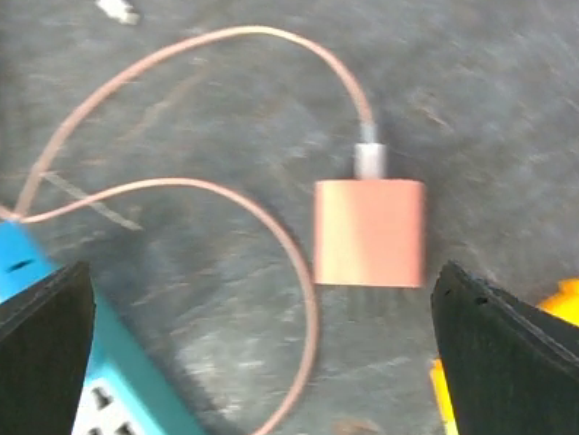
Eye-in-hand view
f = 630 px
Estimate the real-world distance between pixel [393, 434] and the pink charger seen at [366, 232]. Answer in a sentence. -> I'd say 3.4 inches.
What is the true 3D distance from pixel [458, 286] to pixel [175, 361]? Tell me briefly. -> About 7.4 inches.
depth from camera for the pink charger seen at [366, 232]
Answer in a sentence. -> I'd say 9.9 inches.
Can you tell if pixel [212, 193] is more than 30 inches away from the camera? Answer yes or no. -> no
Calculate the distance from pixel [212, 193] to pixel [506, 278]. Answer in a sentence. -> The distance is about 5.3 inches.
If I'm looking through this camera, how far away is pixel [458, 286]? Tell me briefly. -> 5.2 inches, roughly.
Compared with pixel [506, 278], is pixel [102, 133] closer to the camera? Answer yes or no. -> no
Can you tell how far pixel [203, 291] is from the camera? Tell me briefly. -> Roughly 11.4 inches from the viewpoint.
